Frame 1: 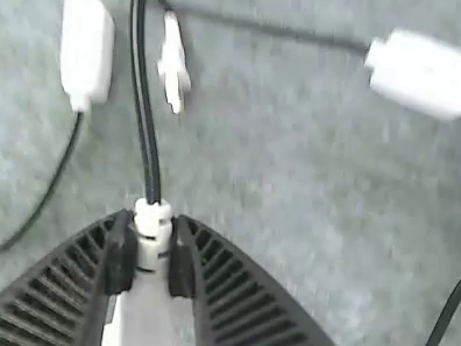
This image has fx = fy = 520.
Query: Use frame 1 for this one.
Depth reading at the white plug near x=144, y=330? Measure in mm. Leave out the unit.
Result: 127
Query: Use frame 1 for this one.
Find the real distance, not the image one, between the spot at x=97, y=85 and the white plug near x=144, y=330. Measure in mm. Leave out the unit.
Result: 172
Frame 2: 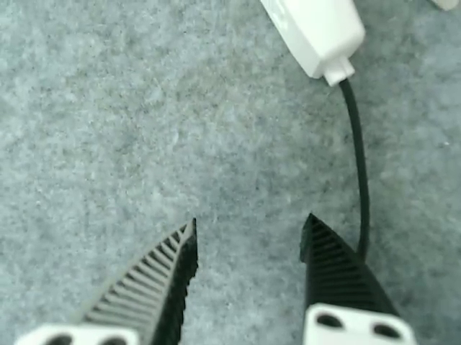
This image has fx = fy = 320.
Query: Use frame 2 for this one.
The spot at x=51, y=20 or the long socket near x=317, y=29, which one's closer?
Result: long socket near x=317, y=29
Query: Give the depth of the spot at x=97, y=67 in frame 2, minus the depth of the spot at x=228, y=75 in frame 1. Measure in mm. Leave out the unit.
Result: -144
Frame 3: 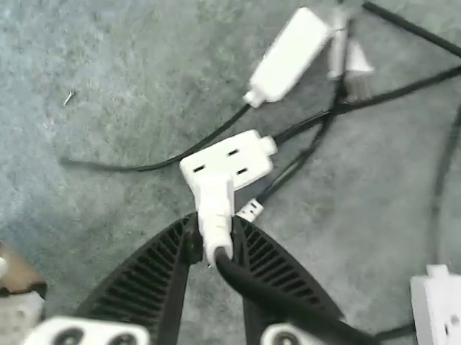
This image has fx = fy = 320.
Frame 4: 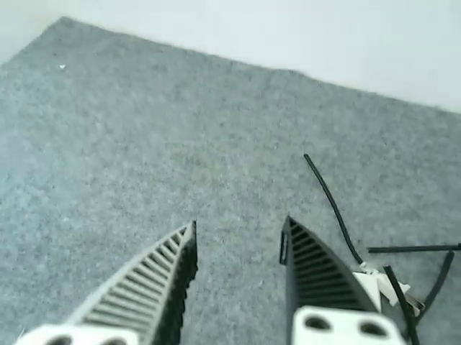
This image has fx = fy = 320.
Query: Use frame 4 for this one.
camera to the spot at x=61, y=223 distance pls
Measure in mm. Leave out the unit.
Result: 304
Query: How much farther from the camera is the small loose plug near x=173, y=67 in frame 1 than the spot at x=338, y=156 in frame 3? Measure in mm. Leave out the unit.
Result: 70
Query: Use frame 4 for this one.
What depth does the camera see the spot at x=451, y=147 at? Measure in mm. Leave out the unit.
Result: 370
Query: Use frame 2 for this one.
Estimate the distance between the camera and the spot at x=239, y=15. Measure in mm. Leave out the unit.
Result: 148
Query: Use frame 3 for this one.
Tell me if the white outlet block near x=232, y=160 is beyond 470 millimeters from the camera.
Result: No
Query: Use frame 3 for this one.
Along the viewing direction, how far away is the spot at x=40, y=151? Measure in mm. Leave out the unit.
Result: 205
